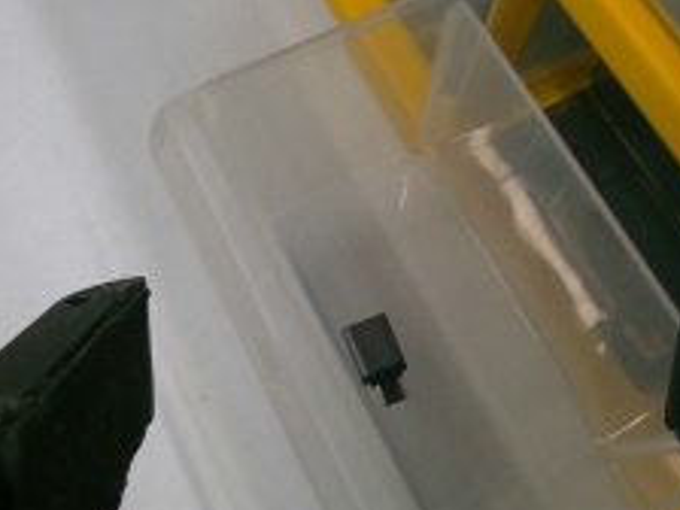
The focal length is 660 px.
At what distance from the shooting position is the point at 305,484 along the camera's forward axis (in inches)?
8.40

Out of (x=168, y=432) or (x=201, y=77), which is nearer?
(x=168, y=432)

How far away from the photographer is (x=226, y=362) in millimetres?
226

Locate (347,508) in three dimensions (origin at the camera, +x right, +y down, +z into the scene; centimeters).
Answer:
(0.1, 4.6, 11.8)

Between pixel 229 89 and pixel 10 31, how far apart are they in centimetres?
17.7

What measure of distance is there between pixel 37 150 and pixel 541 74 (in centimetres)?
18.6

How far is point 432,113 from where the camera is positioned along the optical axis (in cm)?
20.3

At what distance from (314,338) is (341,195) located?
12.7 cm

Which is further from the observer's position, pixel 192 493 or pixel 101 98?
pixel 101 98

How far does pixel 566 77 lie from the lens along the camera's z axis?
0.760ft

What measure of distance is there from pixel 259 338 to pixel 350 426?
25 millimetres

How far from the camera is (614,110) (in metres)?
0.23

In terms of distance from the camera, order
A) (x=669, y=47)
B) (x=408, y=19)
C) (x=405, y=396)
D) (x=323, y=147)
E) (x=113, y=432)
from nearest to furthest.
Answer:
(x=113, y=432) < (x=669, y=47) < (x=408, y=19) < (x=323, y=147) < (x=405, y=396)

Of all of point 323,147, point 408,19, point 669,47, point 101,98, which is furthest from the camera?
point 101,98

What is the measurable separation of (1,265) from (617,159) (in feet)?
0.72

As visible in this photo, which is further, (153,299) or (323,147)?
(153,299)

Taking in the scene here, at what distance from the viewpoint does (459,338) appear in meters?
0.23

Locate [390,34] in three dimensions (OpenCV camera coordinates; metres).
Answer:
(0.012, -0.051, 0.155)

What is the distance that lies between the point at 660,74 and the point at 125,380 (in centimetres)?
11.1

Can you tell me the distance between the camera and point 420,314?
0.23m

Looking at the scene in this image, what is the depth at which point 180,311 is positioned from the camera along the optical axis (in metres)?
0.23

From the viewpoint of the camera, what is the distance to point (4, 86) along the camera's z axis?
0.26m

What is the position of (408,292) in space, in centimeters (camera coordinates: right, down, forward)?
(2.4, 1.4, 23.5)
